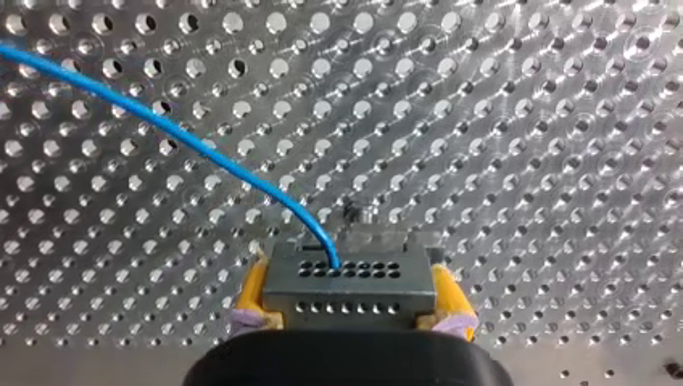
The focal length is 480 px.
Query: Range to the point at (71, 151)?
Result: 25 centimetres
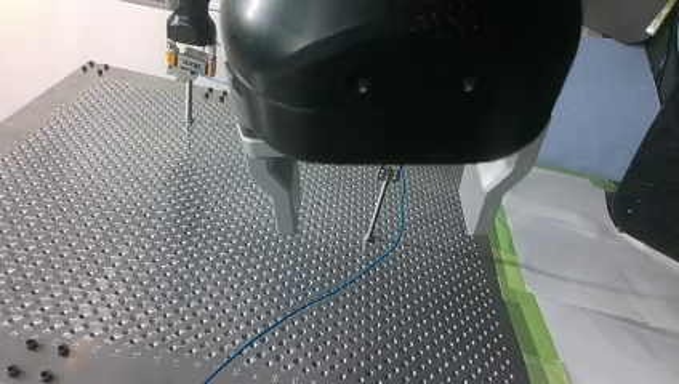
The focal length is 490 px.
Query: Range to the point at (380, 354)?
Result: 56 centimetres
